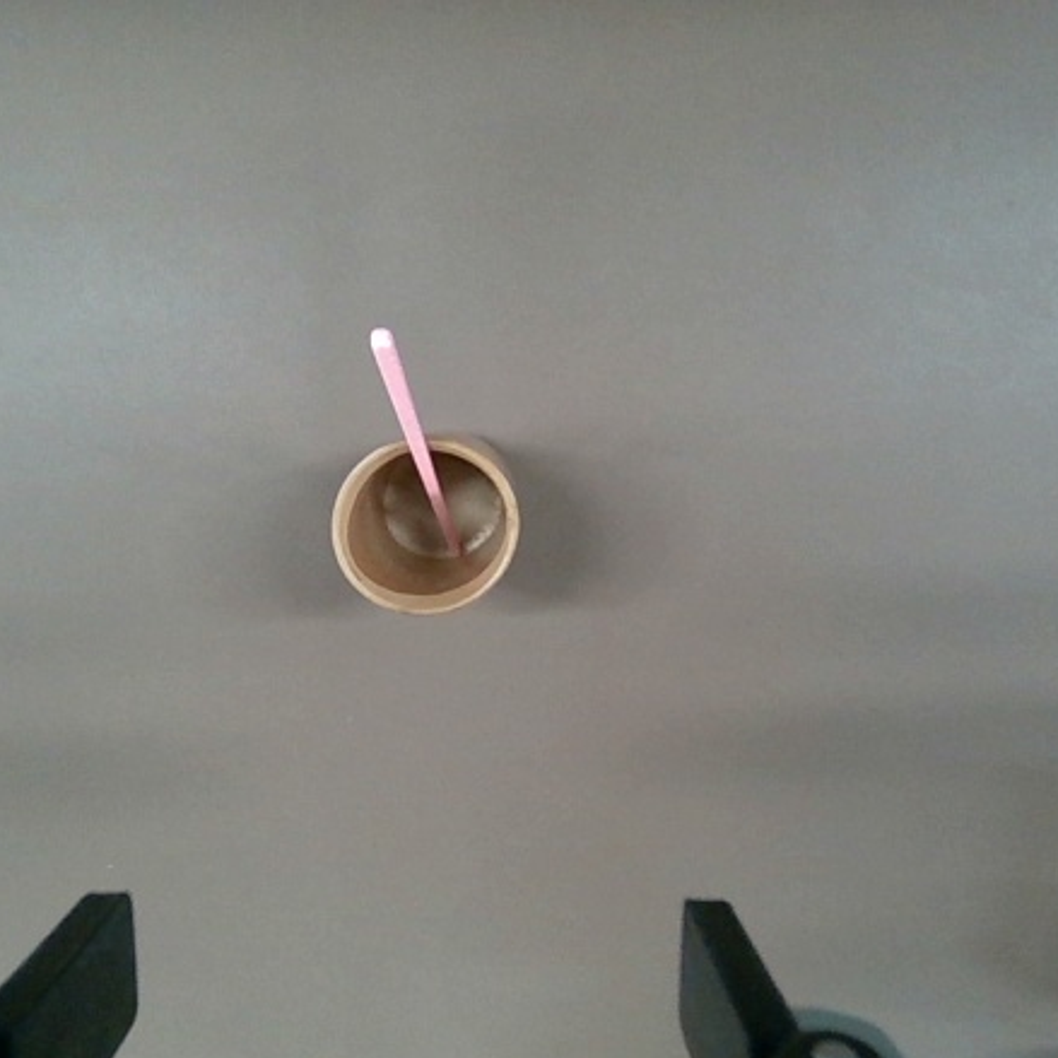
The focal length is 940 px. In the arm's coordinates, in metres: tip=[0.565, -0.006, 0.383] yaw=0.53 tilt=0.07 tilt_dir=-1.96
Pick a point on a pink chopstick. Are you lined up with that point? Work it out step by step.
Pink chopstick: at (418, 449)
Where the gripper would land: (491, 579)
Offset right in the picture ≈ -0.026 m
Offset up in the picture ≈ 0.078 m
Picture right, in the arm's axes = (cos(yaw), sin(yaw)) = (cos(0.53), sin(0.53)) = (0.863, 0.506)
Picture up, in the arm's axes = (-sin(yaw), cos(yaw)) = (-0.506, 0.863)
Move = offset right · picture right + offset up · picture up = -0.026 · (0.863, 0.506) + 0.078 · (-0.506, 0.863) = (-0.062, 0.054) m
Goal = tip + move = (0.565, -0.006) + (-0.062, 0.054) = (0.503, 0.048) m
Length of the move = √((-0.062)² + 0.054²) = 0.082 m
Lined up (within 0.02 m)? 0.082 ≥ 0.02, so no
